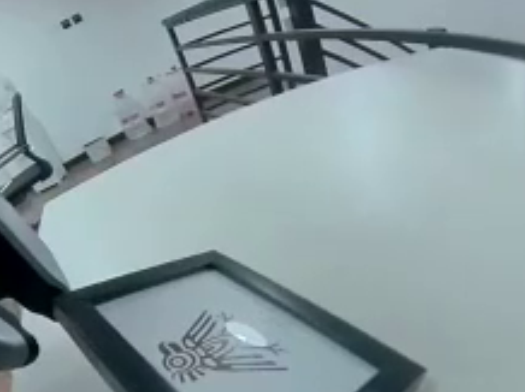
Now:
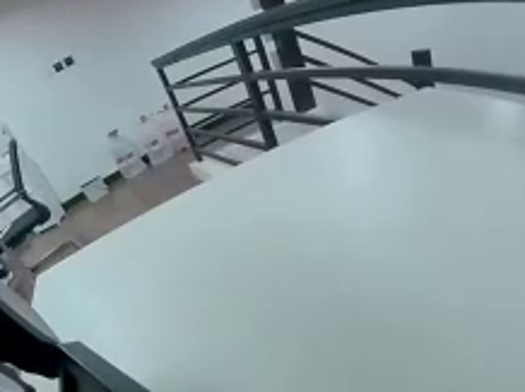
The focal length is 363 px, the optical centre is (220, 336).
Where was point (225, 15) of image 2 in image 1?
out of view
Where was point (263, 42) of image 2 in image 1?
[277, 4]
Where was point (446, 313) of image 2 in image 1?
[440, 242]
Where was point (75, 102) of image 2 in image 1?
[83, 60]
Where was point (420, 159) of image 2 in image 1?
[424, 108]
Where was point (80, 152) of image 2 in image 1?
[85, 111]
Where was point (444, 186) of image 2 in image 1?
[447, 131]
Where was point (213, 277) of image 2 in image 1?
[201, 209]
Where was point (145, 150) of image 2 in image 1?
[151, 112]
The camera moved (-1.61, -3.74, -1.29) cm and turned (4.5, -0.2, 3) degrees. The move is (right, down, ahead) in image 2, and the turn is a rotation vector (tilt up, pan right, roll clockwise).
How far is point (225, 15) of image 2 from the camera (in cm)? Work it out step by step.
Match in image 1: out of view, so can't triangulate
Estimated depth ≈ 307.3 cm
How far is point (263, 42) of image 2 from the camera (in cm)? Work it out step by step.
Match in image 1: (277, 4)
Lens distortion: too large to triangulate
Estimated depth ≈ 262.9 cm
